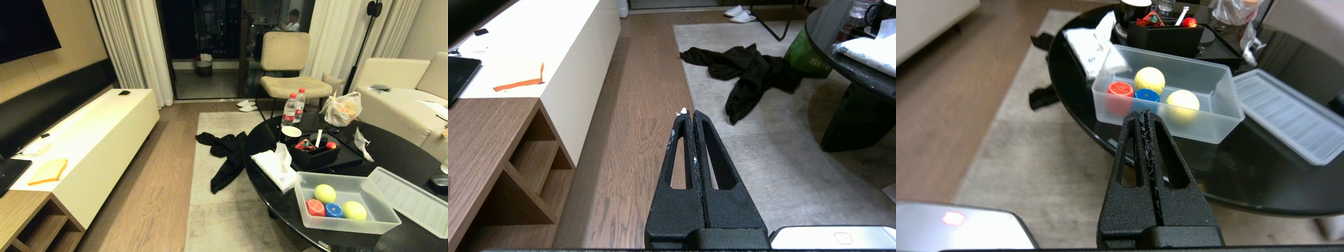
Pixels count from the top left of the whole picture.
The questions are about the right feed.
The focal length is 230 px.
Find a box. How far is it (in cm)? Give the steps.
Pixel: (1203, 129)
Endpoints: (1095, 81), (1241, 109)
Size in the image = √((1241 - 1095)² + (109 - 81)²) = 149 px
Real size ≈ 25.3 cm
Depth = focal length × real size / size in the image = 230 × 25.3 / 149 = 39.1 cm
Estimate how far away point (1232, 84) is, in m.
0.435
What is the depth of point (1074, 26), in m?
0.700
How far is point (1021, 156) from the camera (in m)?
0.842
